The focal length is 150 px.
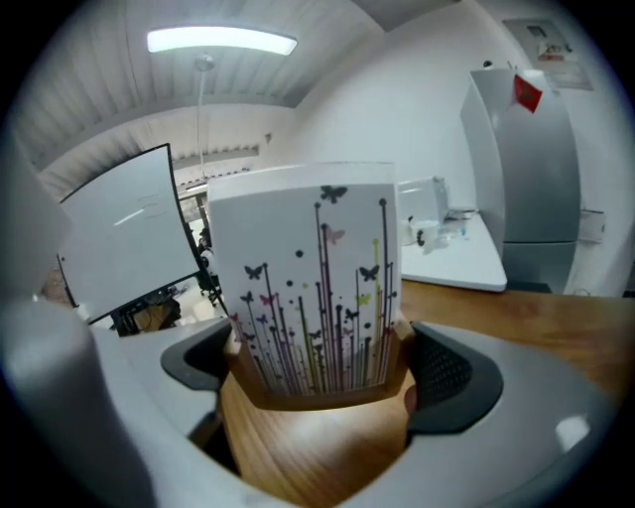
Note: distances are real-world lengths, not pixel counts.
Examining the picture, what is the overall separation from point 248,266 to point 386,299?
85mm

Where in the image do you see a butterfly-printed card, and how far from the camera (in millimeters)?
(313, 279), 81 millimeters

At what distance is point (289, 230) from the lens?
0.251 ft

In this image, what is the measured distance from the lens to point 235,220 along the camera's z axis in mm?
74

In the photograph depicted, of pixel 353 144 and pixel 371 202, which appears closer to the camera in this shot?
pixel 371 202

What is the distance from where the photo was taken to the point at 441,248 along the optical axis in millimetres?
456

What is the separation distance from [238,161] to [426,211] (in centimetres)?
442.9

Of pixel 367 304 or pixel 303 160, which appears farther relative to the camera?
pixel 303 160

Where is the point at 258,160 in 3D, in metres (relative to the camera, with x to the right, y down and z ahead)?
(-1.594, -2.383, 3.441)

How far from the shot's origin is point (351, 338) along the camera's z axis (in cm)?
8.9

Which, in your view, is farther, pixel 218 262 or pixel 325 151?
pixel 325 151

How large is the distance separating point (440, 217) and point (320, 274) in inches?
29.93

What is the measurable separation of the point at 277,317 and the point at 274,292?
0.053ft

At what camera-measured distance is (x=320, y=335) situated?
0.285 ft

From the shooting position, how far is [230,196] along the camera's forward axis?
0.072 metres

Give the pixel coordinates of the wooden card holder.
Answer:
[317,400]

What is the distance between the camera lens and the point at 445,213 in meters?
0.665

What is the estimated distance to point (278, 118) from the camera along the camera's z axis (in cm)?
226.5

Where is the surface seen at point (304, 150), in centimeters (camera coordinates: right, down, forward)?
(-23.8, -159.3, 211.3)
